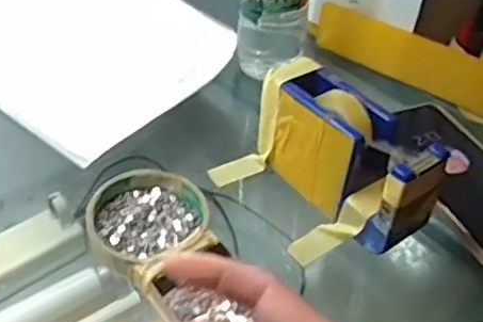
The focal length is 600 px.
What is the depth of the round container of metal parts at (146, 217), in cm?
42.0
